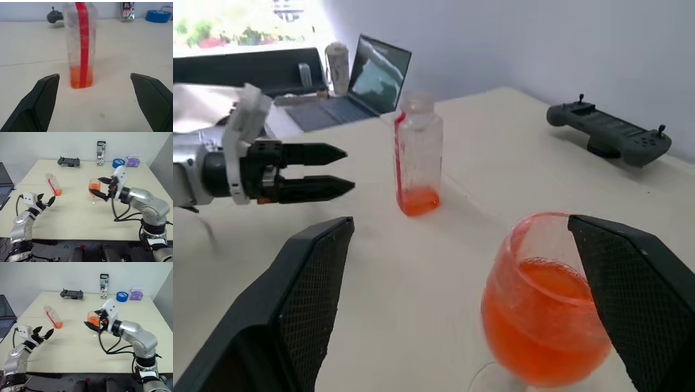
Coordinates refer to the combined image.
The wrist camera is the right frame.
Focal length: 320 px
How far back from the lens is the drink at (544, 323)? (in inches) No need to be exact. approximately 6 inches
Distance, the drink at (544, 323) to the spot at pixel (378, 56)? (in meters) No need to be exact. approximately 1.12 meters
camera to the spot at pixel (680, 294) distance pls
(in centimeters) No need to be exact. approximately 6 centimeters
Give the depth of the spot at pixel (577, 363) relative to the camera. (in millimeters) approximately 154 millimeters
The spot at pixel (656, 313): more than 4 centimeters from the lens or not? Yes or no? yes
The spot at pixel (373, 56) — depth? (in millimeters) approximately 1130 millimeters
